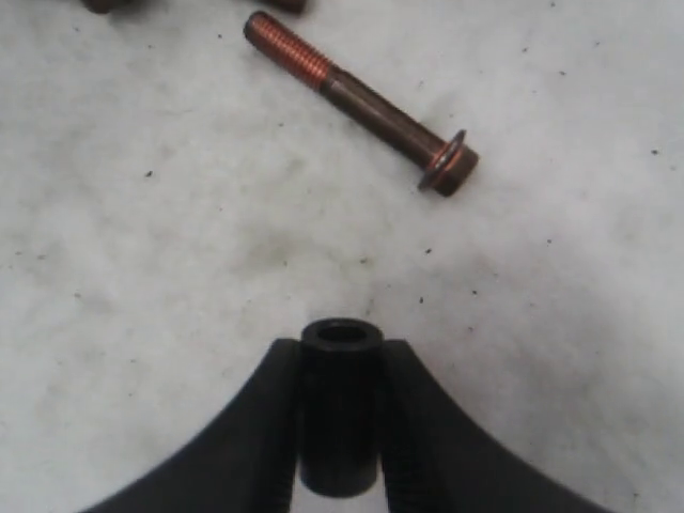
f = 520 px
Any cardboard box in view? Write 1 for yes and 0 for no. 0
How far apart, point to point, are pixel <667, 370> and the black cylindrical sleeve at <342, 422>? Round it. roughly 5 inches
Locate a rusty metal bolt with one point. <364, 102>
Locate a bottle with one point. This photo doesn't show any bottle.
